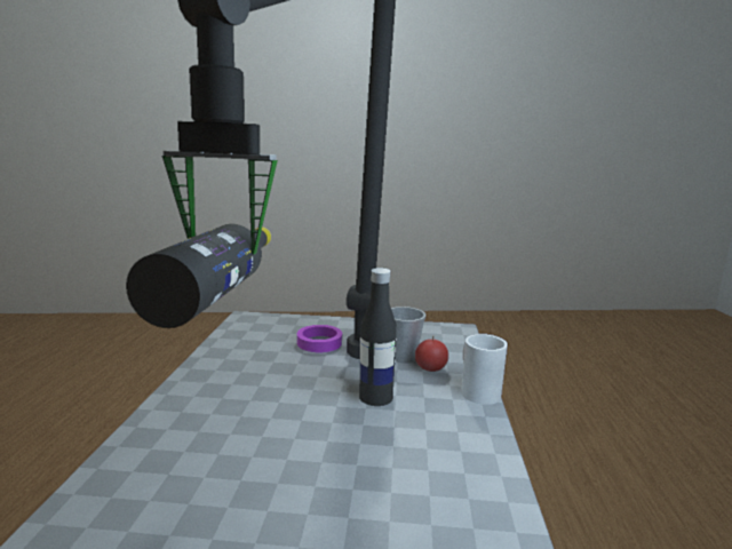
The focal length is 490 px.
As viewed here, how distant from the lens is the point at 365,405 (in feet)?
2.77

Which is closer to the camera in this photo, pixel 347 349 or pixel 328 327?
pixel 347 349

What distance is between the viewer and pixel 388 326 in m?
0.81

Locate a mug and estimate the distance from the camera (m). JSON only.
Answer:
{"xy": [483, 368], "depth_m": 0.839}

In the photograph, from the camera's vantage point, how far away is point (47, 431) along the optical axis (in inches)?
88.75

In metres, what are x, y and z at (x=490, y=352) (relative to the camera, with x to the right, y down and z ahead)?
(0.208, 0.131, 0.829)

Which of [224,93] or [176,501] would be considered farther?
[176,501]

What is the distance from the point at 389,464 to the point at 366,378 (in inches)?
6.70

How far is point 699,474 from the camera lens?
209.2cm

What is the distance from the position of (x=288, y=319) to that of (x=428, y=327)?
34.1 cm

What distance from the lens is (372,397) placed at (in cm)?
83.7

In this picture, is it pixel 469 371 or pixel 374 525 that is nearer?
pixel 374 525

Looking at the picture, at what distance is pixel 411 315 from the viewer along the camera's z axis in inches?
40.89

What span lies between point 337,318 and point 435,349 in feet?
1.16

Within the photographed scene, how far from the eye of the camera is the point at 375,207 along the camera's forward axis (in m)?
0.95

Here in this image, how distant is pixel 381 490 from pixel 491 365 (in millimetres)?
300

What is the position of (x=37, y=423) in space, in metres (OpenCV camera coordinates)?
(-1.537, 0.698, 2.312)

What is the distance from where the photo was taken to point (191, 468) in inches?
26.56

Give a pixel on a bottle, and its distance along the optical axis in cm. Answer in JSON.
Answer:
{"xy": [378, 344], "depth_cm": 80.9}
